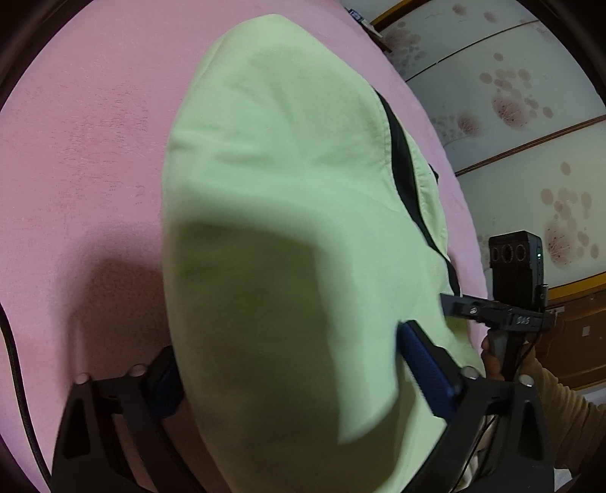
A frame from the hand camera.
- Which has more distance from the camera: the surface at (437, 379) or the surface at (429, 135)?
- the surface at (429, 135)
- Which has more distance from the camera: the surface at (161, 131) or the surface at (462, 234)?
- the surface at (462, 234)
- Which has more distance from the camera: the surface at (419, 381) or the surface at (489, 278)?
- the surface at (489, 278)
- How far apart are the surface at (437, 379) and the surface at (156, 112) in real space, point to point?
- 8 inches
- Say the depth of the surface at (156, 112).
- 4 inches
